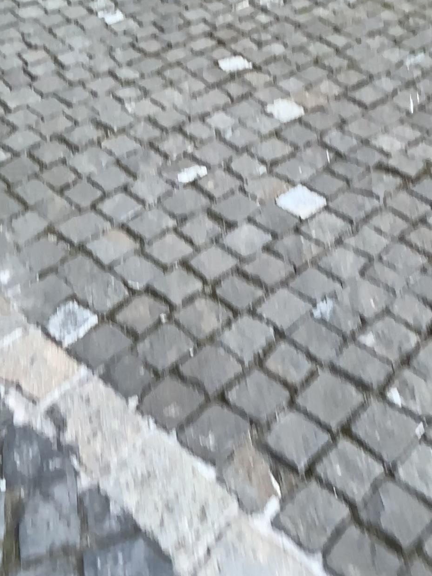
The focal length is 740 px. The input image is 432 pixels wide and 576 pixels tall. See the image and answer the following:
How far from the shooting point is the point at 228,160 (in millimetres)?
2129

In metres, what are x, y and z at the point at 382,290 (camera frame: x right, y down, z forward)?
(0.39, 0.01, 1.74)

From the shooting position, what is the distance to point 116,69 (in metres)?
2.53

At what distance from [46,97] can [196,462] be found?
1453 mm

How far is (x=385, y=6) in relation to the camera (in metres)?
2.85

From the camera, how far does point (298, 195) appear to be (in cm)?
200

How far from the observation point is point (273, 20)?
2.78 meters

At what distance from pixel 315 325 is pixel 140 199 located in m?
0.64

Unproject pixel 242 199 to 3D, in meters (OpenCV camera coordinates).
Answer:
(0.07, -0.24, 2.00)

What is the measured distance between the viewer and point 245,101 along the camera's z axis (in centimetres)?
237

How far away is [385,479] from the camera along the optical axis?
4.59ft

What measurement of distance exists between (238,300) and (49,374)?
17.7 inches

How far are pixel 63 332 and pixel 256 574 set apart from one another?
688mm

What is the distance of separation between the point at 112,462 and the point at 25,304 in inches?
19.5

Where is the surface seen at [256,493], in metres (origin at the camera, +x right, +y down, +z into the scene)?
(0.07, 0.37, 1.39)

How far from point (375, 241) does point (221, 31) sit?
50.1 inches

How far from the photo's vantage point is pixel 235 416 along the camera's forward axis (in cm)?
151

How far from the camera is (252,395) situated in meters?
1.54
